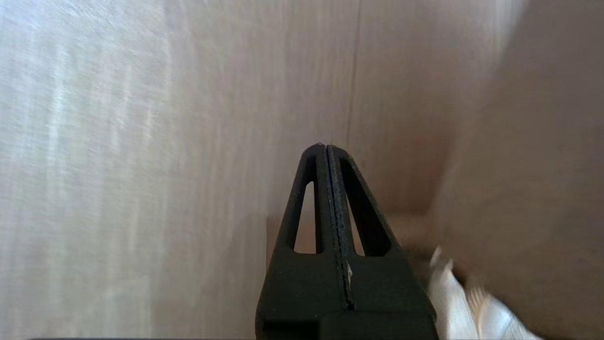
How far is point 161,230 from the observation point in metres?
0.192

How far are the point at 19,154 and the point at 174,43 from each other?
101mm

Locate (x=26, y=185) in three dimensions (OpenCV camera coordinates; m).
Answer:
(-0.135, 0.007, 0.158)

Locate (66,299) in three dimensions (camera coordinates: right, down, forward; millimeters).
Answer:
(-121, 67, 166)

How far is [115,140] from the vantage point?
180 millimetres

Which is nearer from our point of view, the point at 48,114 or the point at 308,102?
the point at 48,114

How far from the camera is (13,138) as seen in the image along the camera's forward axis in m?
0.156

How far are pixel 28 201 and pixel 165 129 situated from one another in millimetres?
76

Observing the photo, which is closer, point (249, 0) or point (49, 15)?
point (49, 15)

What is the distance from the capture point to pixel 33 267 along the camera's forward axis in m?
0.159

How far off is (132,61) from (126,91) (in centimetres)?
1.8

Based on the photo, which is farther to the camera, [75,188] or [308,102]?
[308,102]

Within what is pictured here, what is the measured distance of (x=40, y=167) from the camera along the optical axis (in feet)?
0.529

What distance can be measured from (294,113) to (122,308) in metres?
0.165

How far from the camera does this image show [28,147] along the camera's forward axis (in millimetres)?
159

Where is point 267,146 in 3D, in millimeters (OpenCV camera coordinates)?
(-24, -17, 232)

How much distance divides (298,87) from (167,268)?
0.501ft

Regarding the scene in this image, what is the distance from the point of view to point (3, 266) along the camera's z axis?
15.2 centimetres

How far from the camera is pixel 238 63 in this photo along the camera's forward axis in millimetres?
222

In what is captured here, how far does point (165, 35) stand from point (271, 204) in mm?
127

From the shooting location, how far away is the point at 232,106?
0.719 feet
